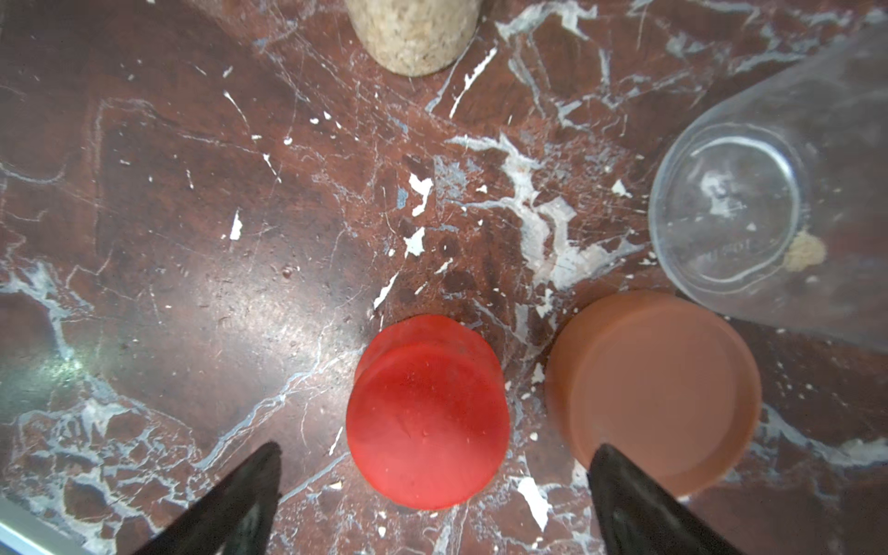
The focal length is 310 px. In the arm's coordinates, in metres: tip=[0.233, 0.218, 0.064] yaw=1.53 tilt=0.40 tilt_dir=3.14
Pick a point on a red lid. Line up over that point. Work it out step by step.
Red lid: at (427, 417)
Spot straight below the gripper: (436, 413)
Offset right in the image ≈ -0.004 m
Offset up in the image ≈ -0.002 m
Image right, in the arm's axes = (cos(yaw), sin(yaw)) = (cos(1.53), sin(1.53)) = (0.041, 0.999)
Image up, in the arm's axes = (-sin(yaw), cos(yaw)) = (-0.999, 0.041)
Move = offset right × image right + offset up × image up = -0.004 × (0.041, 0.999) + (-0.002) × (-0.999, 0.041) = (0.002, -0.004) m
Goal = tip + move = (0.233, 0.218) + (0.002, -0.004) = (0.235, 0.214) m
Distance to move = √(0.002² + (-0.004)²) = 0.004 m
Lined up already (within 0.02 m)? 0.004 < 0.02, so yes
